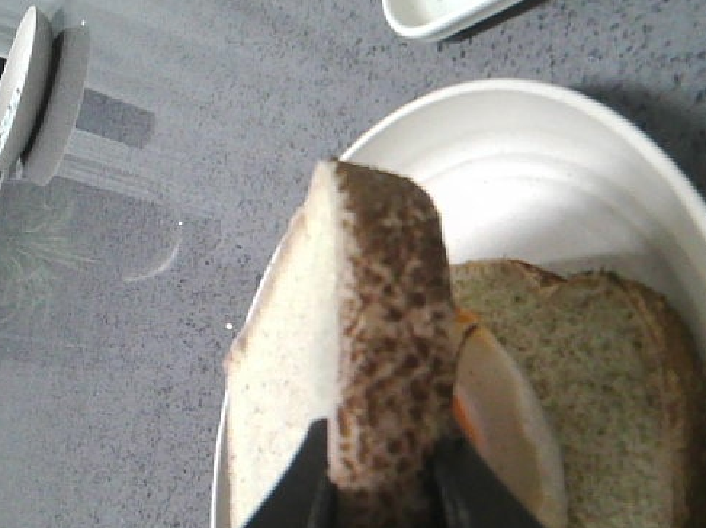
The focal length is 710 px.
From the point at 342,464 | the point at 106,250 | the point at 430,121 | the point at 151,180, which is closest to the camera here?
the point at 342,464

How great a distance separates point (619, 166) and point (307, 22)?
0.724 feet

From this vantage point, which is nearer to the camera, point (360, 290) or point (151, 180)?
point (360, 290)

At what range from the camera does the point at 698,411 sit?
12.9cm

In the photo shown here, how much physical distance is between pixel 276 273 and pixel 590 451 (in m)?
0.086

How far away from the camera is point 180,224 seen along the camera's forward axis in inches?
17.10

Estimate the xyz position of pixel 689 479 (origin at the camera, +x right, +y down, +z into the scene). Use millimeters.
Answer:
(60, 39, 125)

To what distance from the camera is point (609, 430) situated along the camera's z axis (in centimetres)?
13.9

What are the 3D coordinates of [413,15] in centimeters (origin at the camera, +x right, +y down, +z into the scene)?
(2.1, -8.6, 24.6)

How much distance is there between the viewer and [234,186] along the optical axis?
37.5 centimetres

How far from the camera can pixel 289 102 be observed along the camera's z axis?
1.107ft

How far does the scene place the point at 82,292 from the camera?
598 mm

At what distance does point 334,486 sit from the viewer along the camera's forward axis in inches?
3.55

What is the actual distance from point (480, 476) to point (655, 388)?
0.060 m

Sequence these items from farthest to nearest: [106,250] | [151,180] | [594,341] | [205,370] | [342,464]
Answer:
[106,250] → [151,180] → [205,370] → [594,341] → [342,464]

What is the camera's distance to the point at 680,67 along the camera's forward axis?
16.2cm

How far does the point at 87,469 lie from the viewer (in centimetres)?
47.1

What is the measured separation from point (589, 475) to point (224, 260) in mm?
258

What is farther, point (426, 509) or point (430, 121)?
point (430, 121)

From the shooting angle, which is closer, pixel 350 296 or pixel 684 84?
pixel 350 296

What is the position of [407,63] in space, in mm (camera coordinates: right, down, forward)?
(20, -72, 255)

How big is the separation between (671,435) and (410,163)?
0.123 metres

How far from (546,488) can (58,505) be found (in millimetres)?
450
